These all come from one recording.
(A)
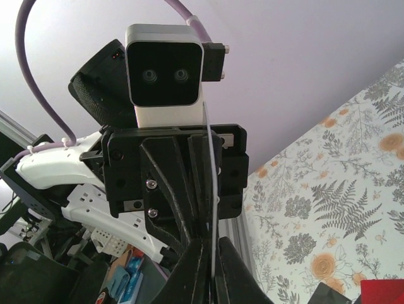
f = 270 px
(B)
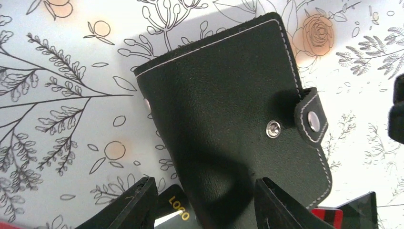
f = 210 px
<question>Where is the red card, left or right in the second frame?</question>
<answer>right</answer>
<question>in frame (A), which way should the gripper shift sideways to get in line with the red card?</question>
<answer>right</answer>
